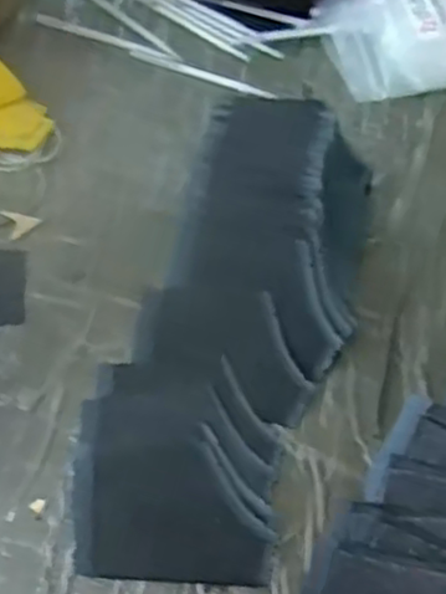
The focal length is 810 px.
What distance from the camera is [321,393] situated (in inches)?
18.76

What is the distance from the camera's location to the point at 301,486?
444 mm

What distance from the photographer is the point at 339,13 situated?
2.035 feet

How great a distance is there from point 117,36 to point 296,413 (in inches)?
12.90

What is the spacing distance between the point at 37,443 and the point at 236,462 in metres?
0.113

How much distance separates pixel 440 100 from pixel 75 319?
0.304m

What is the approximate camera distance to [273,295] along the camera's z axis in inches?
18.90

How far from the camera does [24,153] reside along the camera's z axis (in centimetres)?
55.2

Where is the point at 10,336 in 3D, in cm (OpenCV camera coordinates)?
(-12.9, 2.4, 48.1)

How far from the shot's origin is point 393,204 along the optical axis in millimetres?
554

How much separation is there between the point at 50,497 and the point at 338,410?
0.563ft

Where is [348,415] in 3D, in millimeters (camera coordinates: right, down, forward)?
(71, 69, 470)

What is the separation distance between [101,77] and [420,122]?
227 millimetres

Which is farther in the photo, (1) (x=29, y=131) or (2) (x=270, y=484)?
(1) (x=29, y=131)

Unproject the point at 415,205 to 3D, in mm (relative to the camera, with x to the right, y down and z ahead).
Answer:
(125, -58, 556)

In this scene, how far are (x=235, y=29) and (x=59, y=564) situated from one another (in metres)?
0.412

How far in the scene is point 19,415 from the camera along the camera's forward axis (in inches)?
17.89

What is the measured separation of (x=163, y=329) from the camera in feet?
1.576

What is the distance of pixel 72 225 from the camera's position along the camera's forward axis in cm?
52.5
